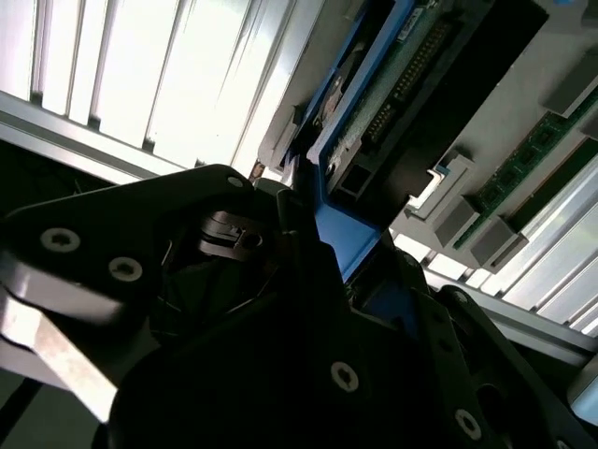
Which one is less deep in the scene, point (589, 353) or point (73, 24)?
point (73, 24)
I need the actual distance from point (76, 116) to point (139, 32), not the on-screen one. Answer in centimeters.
about 7.8 cm
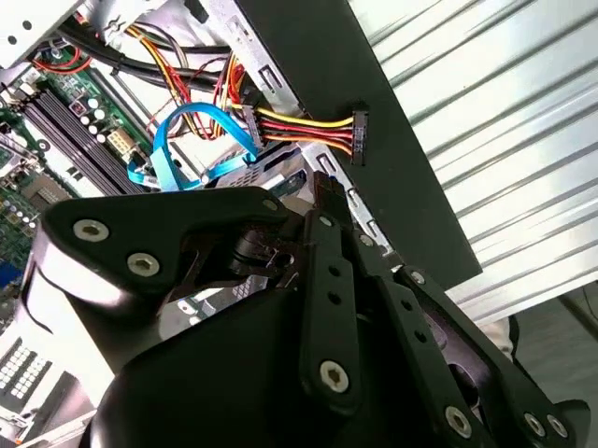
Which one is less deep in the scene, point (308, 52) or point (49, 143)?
point (308, 52)
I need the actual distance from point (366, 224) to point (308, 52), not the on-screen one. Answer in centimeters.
about 9.2 cm
